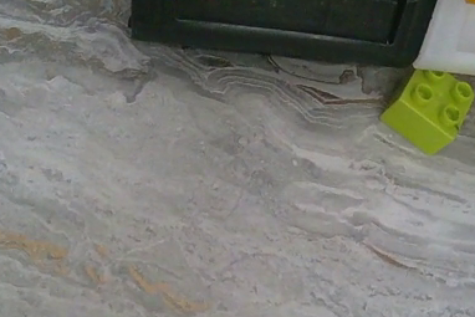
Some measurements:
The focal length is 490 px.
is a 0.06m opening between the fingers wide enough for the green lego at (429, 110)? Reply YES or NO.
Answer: YES
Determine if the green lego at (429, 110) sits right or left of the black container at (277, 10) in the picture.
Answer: right
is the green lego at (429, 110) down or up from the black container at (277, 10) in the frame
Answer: down
